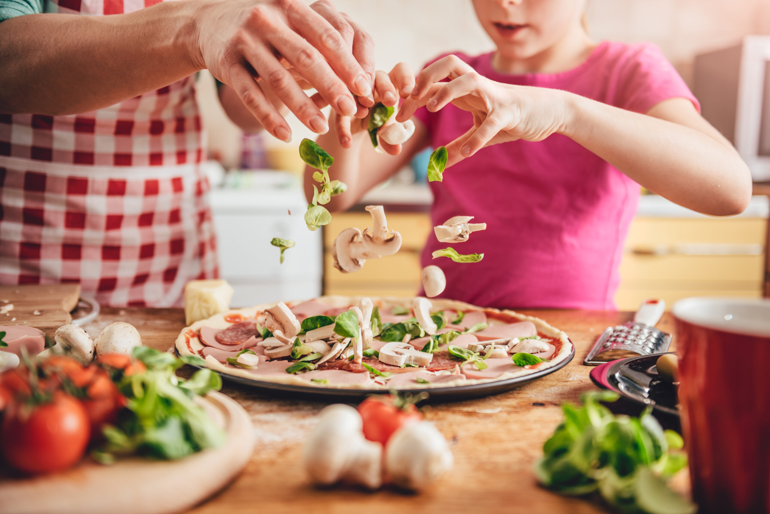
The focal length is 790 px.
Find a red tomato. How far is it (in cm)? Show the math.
Pixel: (385, 417)
Edge pixels: (363, 420), (419, 412)
Size in pixels = √((419 - 363)² + (420 - 412)²) = 57 px
Physical size ≈ 3.5 cm
Depth = focal length · physical size / size in pixels = 790 · 3.5 / 57 = 48.5 cm
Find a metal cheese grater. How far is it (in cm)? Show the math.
Pixel: (632, 336)
Edge pixels: (583, 363), (665, 308)
Size in pixels = √((665 - 583)² + (363 - 308)²) = 99 px
Physical size ≈ 9.1 cm
Depth = focal length · physical size / size in pixels = 790 · 9.1 / 99 = 72.6 cm
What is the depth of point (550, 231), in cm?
99.5
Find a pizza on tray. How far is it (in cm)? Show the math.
Pixel: (376, 342)
Edge pixels: (175, 342), (570, 345)
Size in pixels = √((570 - 175)² + (345 - 342)²) = 395 px
Physical size ≈ 34.6 cm
Depth = focal length · physical size / size in pixels = 790 · 34.6 / 395 = 69.2 cm
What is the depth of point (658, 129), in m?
0.81
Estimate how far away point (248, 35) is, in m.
0.63
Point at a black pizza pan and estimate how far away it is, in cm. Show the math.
Pixel: (366, 392)
Edge pixels: (199, 368), (569, 361)
Size in pixels = √((569 - 199)² + (368 - 361)²) = 370 px
Physical size ≈ 27.6 cm
Depth = focal length · physical size / size in pixels = 790 · 27.6 / 370 = 58.9 cm
